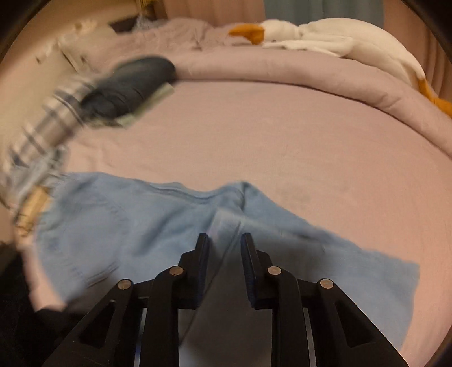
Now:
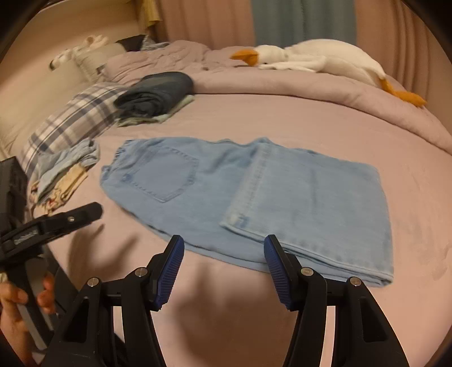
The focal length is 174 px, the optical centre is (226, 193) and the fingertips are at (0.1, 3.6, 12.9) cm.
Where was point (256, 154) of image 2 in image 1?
[213, 225]
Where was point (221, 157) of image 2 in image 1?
[158, 226]
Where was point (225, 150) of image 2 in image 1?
[168, 210]
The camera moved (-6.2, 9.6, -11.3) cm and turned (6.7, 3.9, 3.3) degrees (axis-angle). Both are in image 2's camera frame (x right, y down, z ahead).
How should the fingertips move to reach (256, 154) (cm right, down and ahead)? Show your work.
Same point in image 1: (213, 225)
Lens distortion: small
With the camera's turn undone = (213, 225) rotated by (-6.7, -3.9, -3.3) degrees = (203, 248)
Shift in y = 248 − 154 = 94 px
Pixels from centre = 248 − 193 = 55 px
Depth = (focal length × move down − pixels from centre × move ahead) / shift = (174 × 9.6 − 55 × (-11.3)) / 94 = (1670.4 − (-621.5)) / 94 = 2291.9 / 94 = 24.4 cm
Right of the camera ≈ 4.3 cm
Down from the camera ≈ -5.6 cm
Offset = (right, down, depth) − fingertips = (4.3, -5.6, 24.4) − (0.1, 3.6, 12.9) = (4.2, -9.2, 11.5) cm
Between the fingers? no
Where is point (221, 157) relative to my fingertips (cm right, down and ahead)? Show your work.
Same point in image 1: (158, 226)
Lens distortion: small
With the camera's turn undone = (158, 226) rotated by (-6.7, -3.9, -3.3) degrees = (144, 254)
Shift in y = 254 − 157 = 97 px
Pixels from centre = 254 − 193 = 61 px
Depth = (focal length × move down − pixels from centre × move ahead) / shift = (174 × 9.6 − 61 × (-11.3)) / 97 = (1670.4 − (-689.3)) / 97 = 2359.7 / 97 = 24.3 cm
Right of the camera = (x − centre x) × depth / focal length = (221 − 226) × 24.3 / 174 = -0.7 cm
Down from the camera = (y − centre y) × depth / focal length = (157 − 193) × 24.3 / 174 = -5.0 cm
Offset = (right, down, depth) − fingertips = (-0.7, -5.0, 24.3) − (0.1, 3.6, 12.9) = (-0.8, -8.6, 11.4) cm
Between the fingers? no
